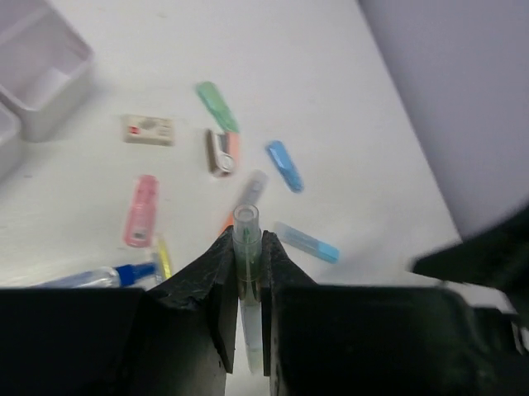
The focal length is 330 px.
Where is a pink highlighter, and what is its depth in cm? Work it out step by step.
Pixel: (142, 212)
Endpoints: (136, 247), (150, 176)
Apparent span = sqrt((150 - 136)^2 + (247 - 176)^2) = 72 px
Actual span ≈ 8.5 cm
Depth = focal length * actual span / apparent span = 330 * 8.5 / 72 = 39.0 cm
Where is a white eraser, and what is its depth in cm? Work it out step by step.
Pixel: (140, 129)
Endpoints: (123, 128), (173, 132)
Apparent span = sqrt((173 - 123)^2 + (132 - 128)^2) = 50 px
Actual span ≈ 5.8 cm
Depth = focal length * actual span / apparent span = 330 * 5.8 / 50 = 38.3 cm
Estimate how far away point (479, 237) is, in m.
0.24
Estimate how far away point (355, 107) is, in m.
0.65
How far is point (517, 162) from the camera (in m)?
0.64
